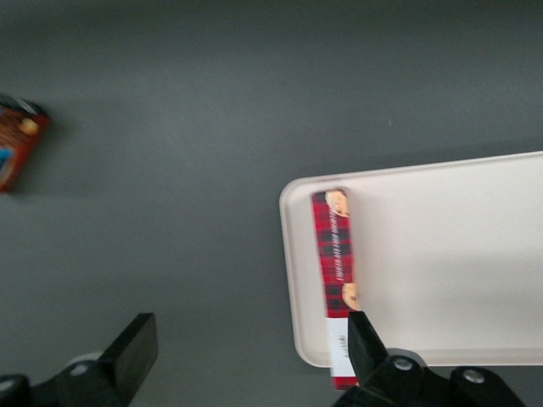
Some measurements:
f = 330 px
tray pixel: (441,254)
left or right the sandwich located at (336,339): sandwich not found
